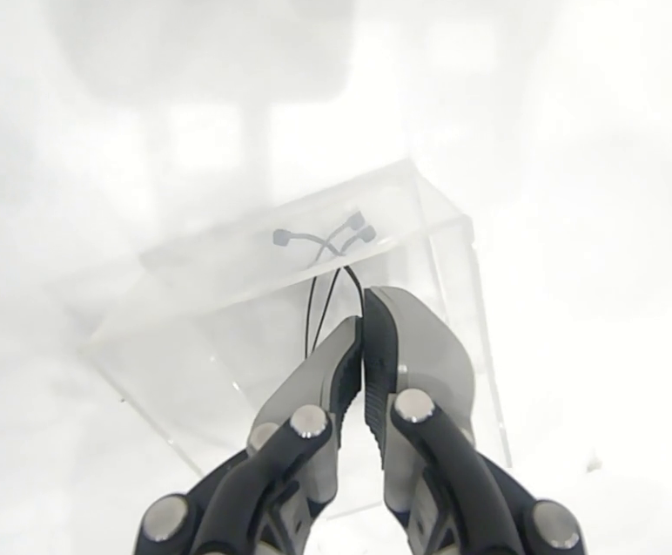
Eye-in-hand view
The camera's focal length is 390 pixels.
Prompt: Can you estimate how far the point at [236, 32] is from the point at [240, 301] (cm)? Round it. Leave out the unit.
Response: 8

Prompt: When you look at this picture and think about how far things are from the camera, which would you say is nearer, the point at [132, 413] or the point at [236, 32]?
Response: point at [236, 32]

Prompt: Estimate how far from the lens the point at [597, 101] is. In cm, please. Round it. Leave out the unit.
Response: 11

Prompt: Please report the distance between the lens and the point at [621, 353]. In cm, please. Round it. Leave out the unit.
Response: 16

